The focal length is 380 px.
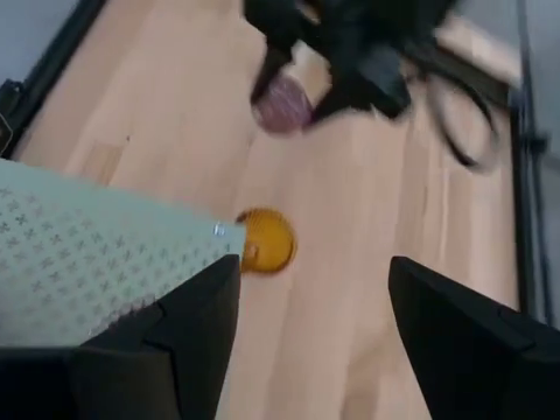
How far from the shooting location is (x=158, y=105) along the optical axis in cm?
47.1

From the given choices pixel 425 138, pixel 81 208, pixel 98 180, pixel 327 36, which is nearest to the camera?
pixel 81 208

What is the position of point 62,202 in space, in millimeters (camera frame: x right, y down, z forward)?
(-155, -5, 270)

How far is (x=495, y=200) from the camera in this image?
0.648 metres

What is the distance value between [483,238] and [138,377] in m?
0.660

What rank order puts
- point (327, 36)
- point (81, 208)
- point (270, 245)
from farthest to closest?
point (270, 245), point (327, 36), point (81, 208)

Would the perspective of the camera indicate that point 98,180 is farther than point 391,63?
Yes

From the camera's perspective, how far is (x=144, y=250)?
281 mm

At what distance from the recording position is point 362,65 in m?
0.278

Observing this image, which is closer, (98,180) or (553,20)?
(98,180)

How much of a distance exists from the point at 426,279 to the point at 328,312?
0.399m

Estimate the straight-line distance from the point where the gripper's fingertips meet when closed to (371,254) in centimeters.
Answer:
42.7

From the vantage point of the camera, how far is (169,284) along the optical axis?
281mm

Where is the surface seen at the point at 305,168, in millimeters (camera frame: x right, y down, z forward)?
(35, -57, 523)

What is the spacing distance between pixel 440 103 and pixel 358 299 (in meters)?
0.403

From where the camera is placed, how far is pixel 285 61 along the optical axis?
0.321 m

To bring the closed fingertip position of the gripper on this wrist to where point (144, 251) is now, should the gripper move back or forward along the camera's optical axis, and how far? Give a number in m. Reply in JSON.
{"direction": "forward", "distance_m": 0.172}

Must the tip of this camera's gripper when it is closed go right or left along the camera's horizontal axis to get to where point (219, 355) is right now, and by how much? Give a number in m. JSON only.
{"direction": "left", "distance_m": 0.025}

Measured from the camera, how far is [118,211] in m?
0.283

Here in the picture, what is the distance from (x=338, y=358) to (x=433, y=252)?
0.222 meters

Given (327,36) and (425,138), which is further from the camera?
(425,138)

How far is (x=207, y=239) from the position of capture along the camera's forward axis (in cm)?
30.2

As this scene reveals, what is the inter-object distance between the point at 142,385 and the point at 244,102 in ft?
1.649

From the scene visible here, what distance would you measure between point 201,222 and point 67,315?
11.2 centimetres

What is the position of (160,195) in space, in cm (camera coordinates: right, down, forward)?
(-13.7, -1.7, 43.7)

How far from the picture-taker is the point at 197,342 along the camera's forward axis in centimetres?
6.9

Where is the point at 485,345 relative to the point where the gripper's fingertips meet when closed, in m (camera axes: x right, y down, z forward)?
(0.023, 0.005, -0.045)
